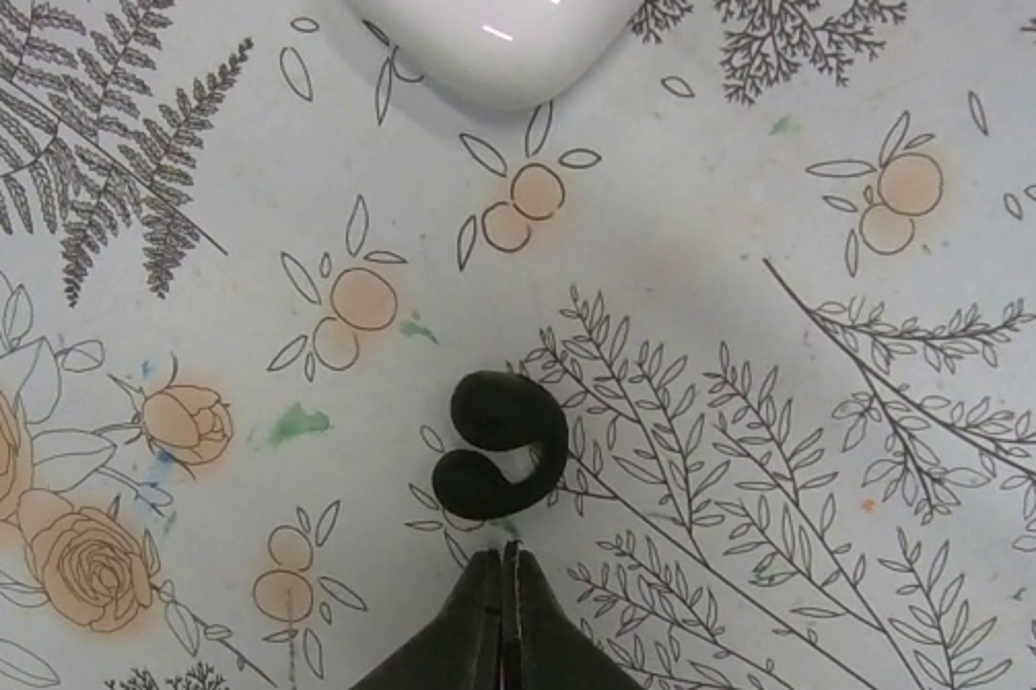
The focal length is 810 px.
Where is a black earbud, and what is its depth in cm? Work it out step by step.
Pixel: (503, 415)
Endpoints: (487, 520), (522, 378)
Apparent size = √((522 - 487)² + (520 - 378)²) = 146 px
Real size ≈ 2.7 cm
Depth = focal length × real size / apparent size = 810 × 2.7 / 146 = 15.0 cm
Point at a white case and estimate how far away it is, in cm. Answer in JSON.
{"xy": [503, 33], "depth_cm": 11.7}
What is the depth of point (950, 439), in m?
0.136
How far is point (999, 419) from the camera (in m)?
0.134
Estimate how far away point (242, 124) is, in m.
0.146
